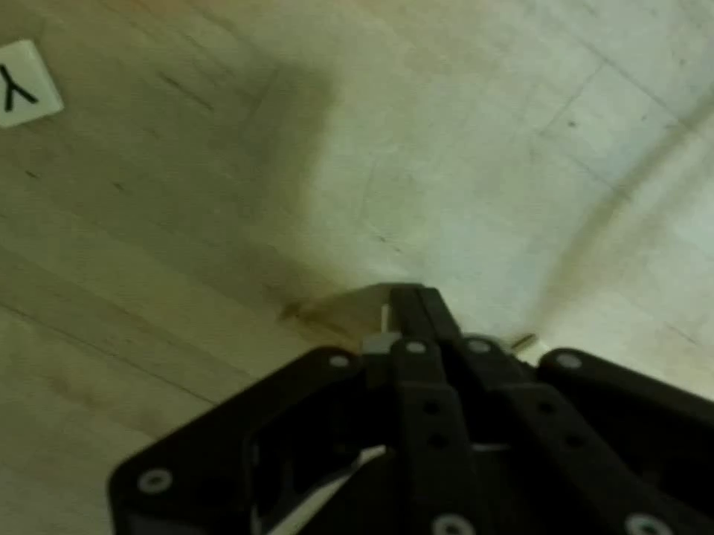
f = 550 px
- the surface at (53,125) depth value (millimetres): 146
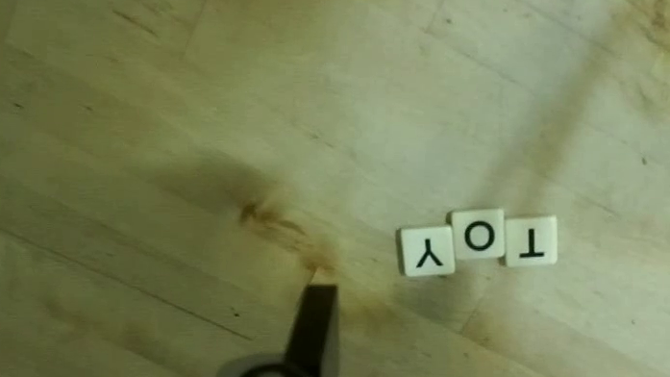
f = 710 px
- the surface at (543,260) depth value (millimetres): 253
